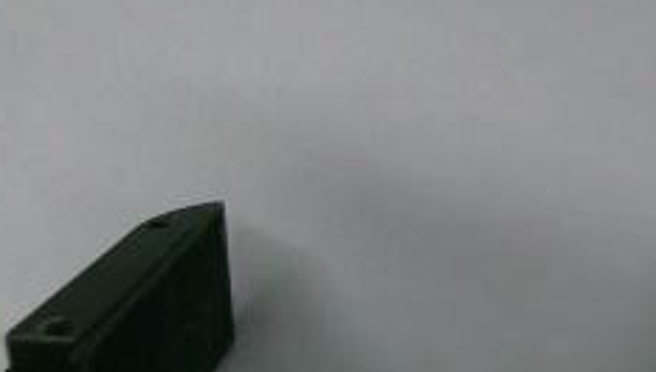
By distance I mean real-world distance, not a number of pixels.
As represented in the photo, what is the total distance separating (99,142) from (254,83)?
0.031 metres

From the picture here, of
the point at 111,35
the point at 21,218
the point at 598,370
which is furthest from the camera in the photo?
the point at 111,35

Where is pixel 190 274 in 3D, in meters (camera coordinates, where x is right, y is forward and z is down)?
(-0.016, 0.075, 0.010)

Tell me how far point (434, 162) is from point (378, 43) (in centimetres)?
3.1

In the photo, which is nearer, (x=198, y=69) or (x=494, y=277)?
(x=494, y=277)

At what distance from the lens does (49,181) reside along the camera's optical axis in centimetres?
12.1

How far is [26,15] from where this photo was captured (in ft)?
0.473

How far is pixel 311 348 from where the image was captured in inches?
3.89

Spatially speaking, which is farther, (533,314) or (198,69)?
(198,69)

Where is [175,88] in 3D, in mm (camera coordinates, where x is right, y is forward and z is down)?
(-30, 129, -19)

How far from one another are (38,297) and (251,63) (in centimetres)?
5.8

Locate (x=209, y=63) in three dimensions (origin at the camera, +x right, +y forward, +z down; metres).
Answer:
(-0.024, 0.131, -0.025)

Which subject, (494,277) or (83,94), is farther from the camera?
(83,94)

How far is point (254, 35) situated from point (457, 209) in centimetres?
5.9

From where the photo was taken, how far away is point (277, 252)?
4.25 inches

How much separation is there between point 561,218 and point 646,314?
21 mm

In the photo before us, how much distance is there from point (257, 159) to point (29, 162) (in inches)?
1.69

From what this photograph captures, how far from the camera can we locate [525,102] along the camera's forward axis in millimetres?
116

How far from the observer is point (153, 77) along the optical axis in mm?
131

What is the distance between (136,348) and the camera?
0.209ft

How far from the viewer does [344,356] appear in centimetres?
9.7

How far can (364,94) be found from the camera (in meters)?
0.122

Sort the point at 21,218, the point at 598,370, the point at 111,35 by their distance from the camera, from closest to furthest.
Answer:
the point at 598,370, the point at 21,218, the point at 111,35
